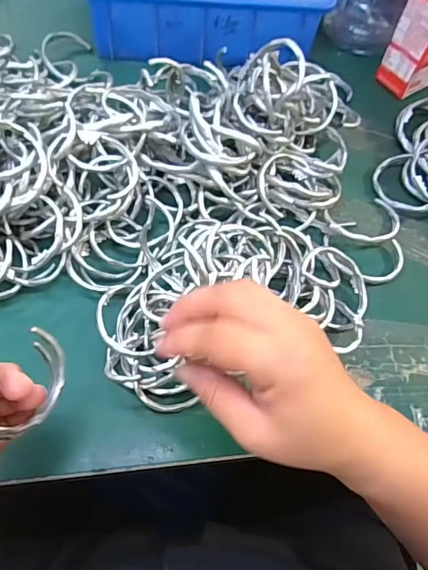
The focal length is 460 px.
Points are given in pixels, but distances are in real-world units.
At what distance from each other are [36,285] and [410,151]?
0.358 meters

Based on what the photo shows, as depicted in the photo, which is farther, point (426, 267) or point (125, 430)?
point (426, 267)

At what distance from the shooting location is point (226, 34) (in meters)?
0.487

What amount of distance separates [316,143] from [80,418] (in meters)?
0.335

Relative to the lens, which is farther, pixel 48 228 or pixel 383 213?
pixel 383 213

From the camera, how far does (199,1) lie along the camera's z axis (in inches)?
18.25

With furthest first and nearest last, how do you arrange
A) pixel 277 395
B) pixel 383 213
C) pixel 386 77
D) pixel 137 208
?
pixel 386 77 → pixel 383 213 → pixel 137 208 → pixel 277 395

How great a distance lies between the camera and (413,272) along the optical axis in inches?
15.91

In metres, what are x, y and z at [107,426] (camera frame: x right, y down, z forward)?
(-0.076, 0.102, 0.315)

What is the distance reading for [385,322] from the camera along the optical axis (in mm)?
378

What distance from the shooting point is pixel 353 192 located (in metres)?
0.444

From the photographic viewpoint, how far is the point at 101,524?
1.435 feet

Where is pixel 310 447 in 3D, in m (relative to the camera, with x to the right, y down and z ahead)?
(0.046, 0.079, 0.220)

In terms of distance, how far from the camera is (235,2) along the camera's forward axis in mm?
467

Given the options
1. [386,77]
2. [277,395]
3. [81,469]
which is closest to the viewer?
[277,395]

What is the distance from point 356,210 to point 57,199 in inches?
10.14

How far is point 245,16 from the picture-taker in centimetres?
47.5

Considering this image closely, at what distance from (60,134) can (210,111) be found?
0.122 metres

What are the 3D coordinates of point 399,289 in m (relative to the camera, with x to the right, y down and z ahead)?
(0.151, 0.006, 0.395)

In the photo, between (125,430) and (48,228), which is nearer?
(125,430)

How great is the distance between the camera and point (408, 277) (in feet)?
1.315

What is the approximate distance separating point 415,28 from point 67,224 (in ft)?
1.196

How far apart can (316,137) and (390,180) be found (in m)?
0.080
